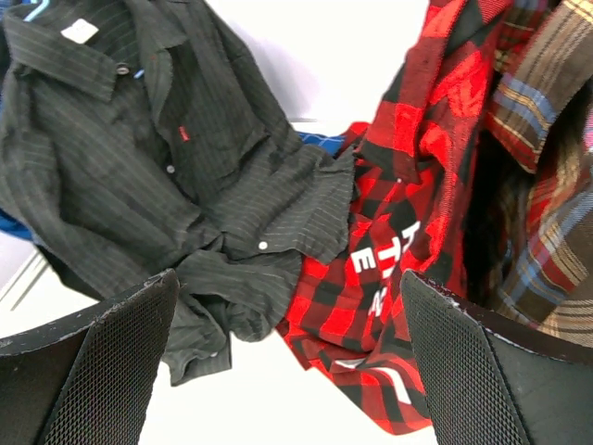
Q: How far does the TCP still need to travel forward to reach the level of the red-and-black checked shirt @ <345, 329> (millimetres)?
A: 108 millimeters
Q: Tell me which way, left or right, the TCP should go for the red-and-black checked shirt @ <345, 329>.
A: right
Q: Sideways move to line up with the collar @ <38, 46>, please. I need it in millimetres.
A: left: 257 millimeters
Q: How deep is the collar @ <38, 46> relative to the fingertips, in the gripper's pointing direction (millimetres)?
A: 293 millimeters
